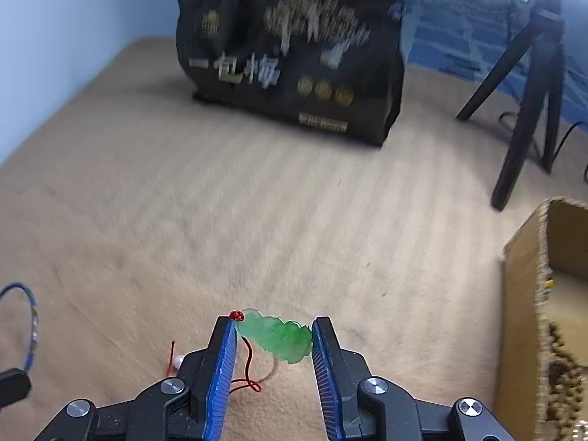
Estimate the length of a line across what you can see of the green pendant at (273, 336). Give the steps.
Real size ≈ 1.3 cm
Opposite edges: (268, 351), (280, 318)
Apparent size = sqrt((280 - 268)^2 + (351 - 318)^2) = 35 px
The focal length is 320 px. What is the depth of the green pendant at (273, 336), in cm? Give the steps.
Depth = focal length * real size / apparent size = 320 * 1.3 / 35 = 11.9 cm
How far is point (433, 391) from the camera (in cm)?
15.1
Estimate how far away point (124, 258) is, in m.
0.221
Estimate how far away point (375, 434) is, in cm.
6.5
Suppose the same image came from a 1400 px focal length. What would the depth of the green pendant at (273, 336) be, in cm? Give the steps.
Depth = focal length * real size / apparent size = 1400 * 1.3 / 35 = 52.0 cm
